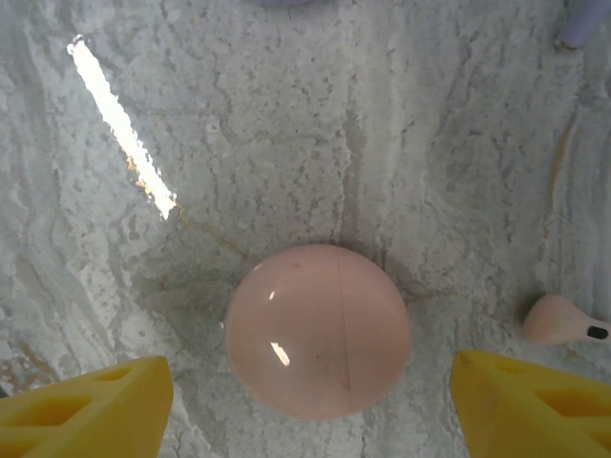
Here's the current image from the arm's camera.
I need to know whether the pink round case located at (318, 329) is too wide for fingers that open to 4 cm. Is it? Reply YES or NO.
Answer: YES
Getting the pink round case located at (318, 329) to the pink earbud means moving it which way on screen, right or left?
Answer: right
